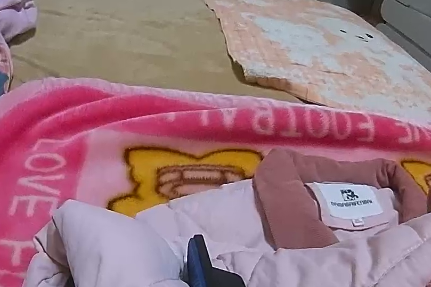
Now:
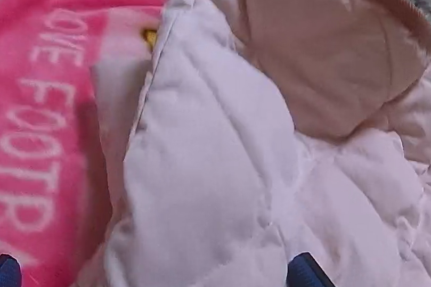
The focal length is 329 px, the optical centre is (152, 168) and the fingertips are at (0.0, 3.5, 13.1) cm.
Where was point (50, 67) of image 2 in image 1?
[27, 221]
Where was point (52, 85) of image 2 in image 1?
[28, 244]
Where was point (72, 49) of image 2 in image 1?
[48, 195]
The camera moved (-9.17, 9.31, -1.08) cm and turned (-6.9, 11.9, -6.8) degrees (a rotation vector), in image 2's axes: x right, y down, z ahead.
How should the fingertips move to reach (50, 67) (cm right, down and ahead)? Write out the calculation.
In image 1: (27, 221)
Lens distortion: noticeable, but triangulation still works here
With the camera's turn undone = (27, 221) rotated by (6.9, -11.9, 6.8) degrees = (-61, 164)
Parallax in x = -61 - 50 = -111 px
Pixels from centre = -61 - 152 = -213 px
Depth = (focal length * move right - pixels from centre * move ahead) / parallax = (329 * (-9.17) - (-213) * (-1.08)) / (-111) = (-3016.93 - 230.04) / (-111) = -3246.97 / (-111) = 29.3 cm
Right of the camera ≈ -9.7 cm
Down from the camera ≈ -9.7 cm
From the fingertips = (right, down, depth) - fingertips = (-9.7, -9.7, 29.3) - (0.0, 3.5, 13.1) = (-9.7, -13.2, 16.2) cm
Between the fingers? no
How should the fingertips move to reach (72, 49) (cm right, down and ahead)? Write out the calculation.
In image 1: (48, 195)
Lens distortion: noticeable, but triangulation still works here
With the camera's turn undone = (48, 195) rotated by (6.9, -11.9, 6.8) degrees = (-34, 138)
Parallax in x = -34 - 72 = -106 px
Pixels from centre = -34 - 152 = -186 px
Depth = (focal length * move right - pixels from centre * move ahead) / parallax = (329 * (-9.17) - (-186) * (-1.08)) / (-106) = (-3016.93 - 200.88) / (-106) = -3217.81 / (-106) = 30.4 cm
Right of the camera ≈ -7.9 cm
Down from the camera ≈ -11.9 cm
From the fingertips = (right, down, depth) - fingertips = (-7.9, -11.9, 30.4) - (0.0, 3.5, 13.1) = (-7.9, -15.4, 17.3) cm
Between the fingers? no
